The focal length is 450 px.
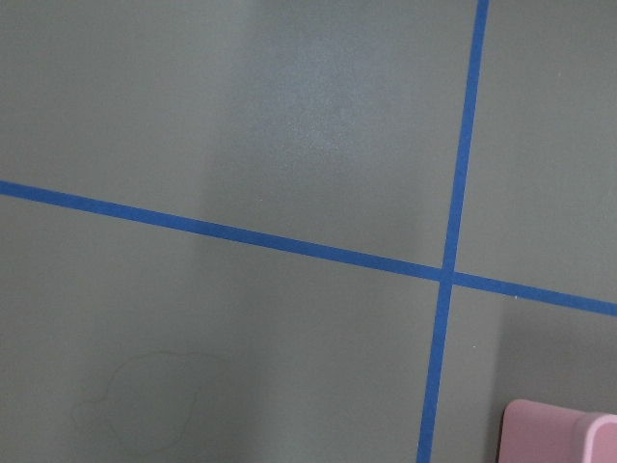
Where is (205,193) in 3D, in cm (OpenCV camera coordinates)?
(-7.9, -2.8, 33.9)

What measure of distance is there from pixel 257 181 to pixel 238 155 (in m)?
0.026

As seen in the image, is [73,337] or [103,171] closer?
[73,337]

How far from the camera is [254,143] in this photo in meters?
0.349

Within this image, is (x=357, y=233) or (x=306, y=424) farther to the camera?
(x=357, y=233)

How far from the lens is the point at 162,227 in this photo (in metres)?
0.331

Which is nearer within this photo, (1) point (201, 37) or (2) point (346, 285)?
(2) point (346, 285)

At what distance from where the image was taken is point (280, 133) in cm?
35.2

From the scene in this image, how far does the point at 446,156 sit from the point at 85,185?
0.921 feet

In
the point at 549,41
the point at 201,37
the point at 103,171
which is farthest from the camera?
the point at 549,41

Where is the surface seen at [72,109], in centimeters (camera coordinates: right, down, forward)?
(-18.1, -9.2, 34.1)

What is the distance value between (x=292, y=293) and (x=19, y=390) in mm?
198

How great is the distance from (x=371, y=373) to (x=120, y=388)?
0.582ft

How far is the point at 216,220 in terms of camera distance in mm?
336

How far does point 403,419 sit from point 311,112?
0.243 metres

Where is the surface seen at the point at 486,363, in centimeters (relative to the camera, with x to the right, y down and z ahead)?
(13.3, 10.0, 33.5)

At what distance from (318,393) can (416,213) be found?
15.5 cm

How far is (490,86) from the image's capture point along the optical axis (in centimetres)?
37.5

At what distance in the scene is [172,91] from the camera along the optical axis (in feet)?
1.149

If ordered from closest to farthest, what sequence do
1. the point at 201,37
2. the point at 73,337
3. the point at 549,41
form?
the point at 73,337, the point at 201,37, the point at 549,41

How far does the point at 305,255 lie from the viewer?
33.7 cm

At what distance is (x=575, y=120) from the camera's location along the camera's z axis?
37.7cm

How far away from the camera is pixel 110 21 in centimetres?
35.6
